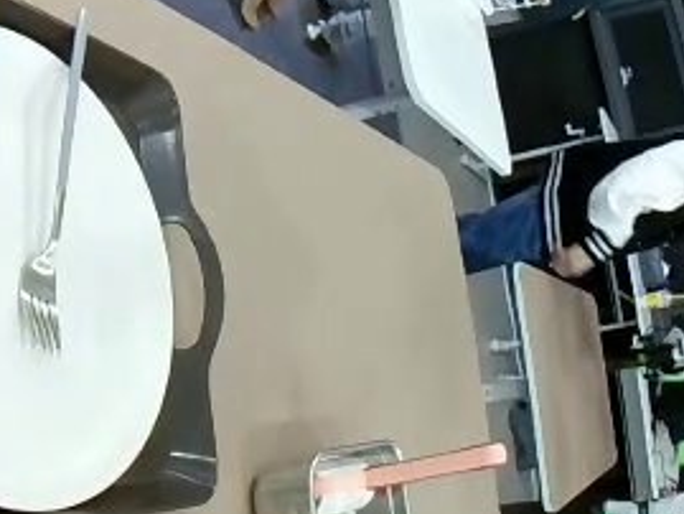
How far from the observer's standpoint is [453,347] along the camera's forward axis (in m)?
1.16

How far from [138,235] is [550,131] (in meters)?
3.90

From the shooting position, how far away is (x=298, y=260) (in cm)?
80.0

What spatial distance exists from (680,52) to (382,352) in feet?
11.66

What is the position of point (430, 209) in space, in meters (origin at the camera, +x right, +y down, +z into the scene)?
(0.115, -0.061, 1.184)

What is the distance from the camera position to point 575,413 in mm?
2329

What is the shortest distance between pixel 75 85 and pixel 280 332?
30.7cm

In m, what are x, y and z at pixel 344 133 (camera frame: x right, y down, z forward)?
(0.003, -0.129, 0.962)

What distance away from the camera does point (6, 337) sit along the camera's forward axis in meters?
0.45

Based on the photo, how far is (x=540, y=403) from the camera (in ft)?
6.71

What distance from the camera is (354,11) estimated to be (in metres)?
3.34

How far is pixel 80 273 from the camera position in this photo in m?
0.51

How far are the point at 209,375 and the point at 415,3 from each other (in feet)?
3.08

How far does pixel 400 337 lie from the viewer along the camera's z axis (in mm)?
992

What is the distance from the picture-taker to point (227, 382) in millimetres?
654

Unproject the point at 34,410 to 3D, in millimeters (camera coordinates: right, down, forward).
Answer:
(-157, 78, 449)
